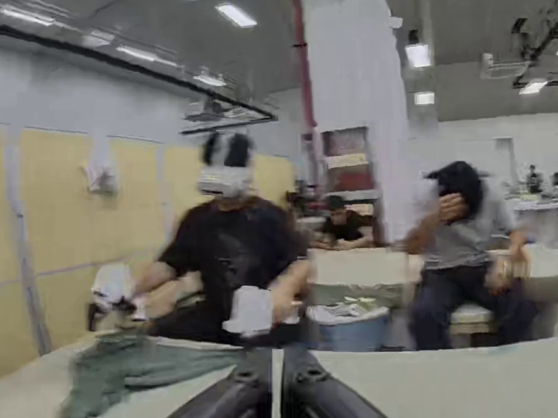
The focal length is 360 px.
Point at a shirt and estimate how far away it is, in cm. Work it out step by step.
Pixel: (245, 246)
Edge pixels: (200, 273), (275, 206)
Apparent size = √((275 - 200)² + (273 - 206)²) = 101 px
Actual size ≈ 40.9 cm
Depth = focal length · actual size / apparent size = 360 · 40.9 / 101 = 145.8 cm
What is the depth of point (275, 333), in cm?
120.1
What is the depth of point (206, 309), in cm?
139.4
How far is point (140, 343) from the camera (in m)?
1.104
